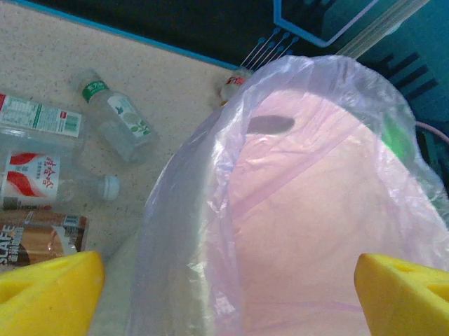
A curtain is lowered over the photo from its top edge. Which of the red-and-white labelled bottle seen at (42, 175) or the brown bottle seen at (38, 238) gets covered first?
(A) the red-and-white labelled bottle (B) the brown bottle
A
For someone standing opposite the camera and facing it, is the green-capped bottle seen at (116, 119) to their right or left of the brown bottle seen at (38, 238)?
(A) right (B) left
B
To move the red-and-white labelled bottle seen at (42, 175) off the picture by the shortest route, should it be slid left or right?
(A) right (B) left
B
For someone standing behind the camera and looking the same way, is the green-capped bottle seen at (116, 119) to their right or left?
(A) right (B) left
B
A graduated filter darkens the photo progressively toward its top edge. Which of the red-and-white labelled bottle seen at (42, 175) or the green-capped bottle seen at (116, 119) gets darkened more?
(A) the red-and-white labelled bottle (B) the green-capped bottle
B
